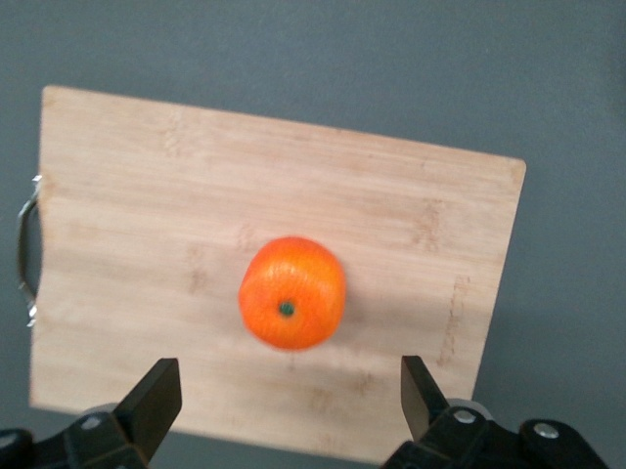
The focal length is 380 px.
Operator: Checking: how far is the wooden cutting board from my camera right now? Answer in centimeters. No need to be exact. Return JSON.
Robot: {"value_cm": 26}
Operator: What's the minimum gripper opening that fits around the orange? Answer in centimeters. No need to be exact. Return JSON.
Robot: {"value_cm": 6}
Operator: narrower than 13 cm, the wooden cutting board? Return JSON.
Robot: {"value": false}
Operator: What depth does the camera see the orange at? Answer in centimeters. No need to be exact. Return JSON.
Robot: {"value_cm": 21}
